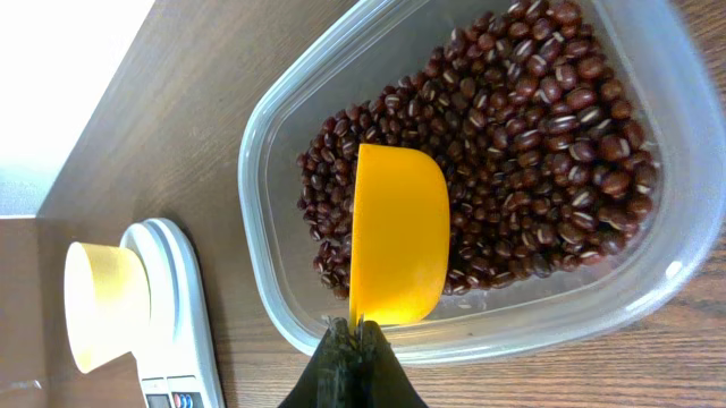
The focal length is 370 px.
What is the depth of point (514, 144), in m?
0.128
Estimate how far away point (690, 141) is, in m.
0.071
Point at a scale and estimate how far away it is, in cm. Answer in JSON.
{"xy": [172, 350], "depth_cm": 34.4}
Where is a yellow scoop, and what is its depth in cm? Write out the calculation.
Location: (402, 197)
Endpoints: (397, 323), (404, 148)
Size in the image = sqrt((404 - 397)^2 + (323 - 148)^2) = 175 px
Actual size: about 5.8 cm
Depth = focal length * actual size / size in the image = 370 * 5.8 / 175 = 12.3 cm
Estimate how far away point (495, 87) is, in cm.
13.1
